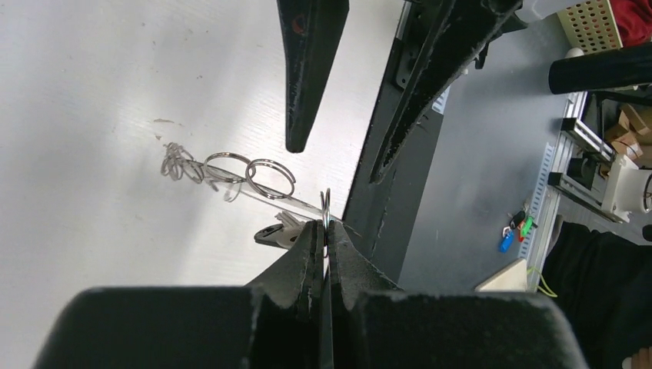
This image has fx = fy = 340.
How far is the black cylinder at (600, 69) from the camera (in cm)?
64.1
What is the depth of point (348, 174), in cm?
43.6
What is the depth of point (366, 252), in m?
0.467
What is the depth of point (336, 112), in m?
0.416
